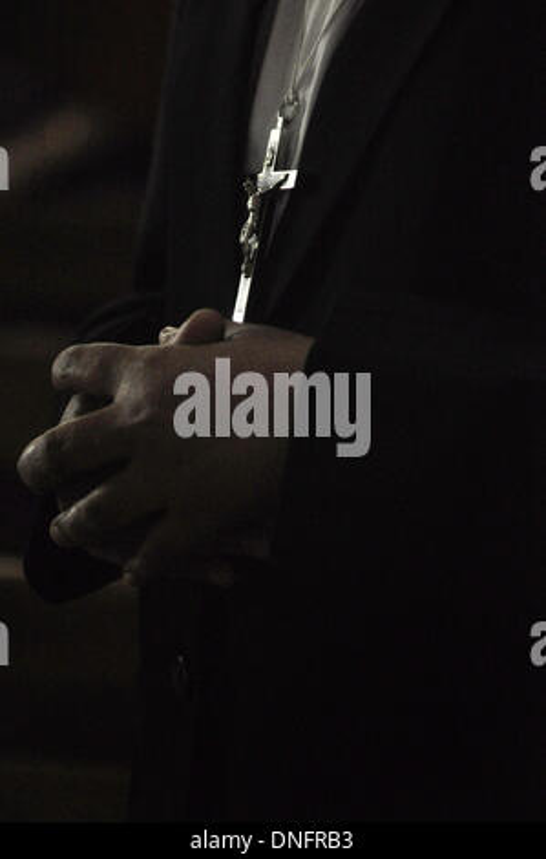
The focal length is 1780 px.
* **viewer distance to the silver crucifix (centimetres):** 74.5
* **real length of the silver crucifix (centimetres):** 8.7
